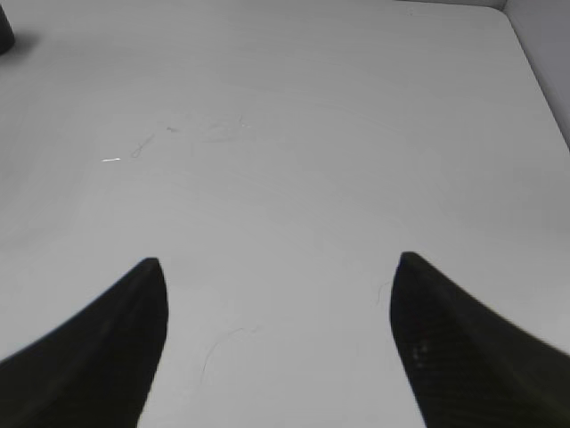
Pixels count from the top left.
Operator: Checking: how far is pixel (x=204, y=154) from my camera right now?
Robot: About 421 millimeters.
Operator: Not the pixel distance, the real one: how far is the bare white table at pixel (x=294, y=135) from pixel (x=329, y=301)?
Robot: About 181 millimeters.
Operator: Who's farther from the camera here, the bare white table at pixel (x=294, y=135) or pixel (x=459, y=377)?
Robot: The bare white table at pixel (x=294, y=135).
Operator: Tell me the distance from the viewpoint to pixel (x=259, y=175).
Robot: About 408 millimeters.
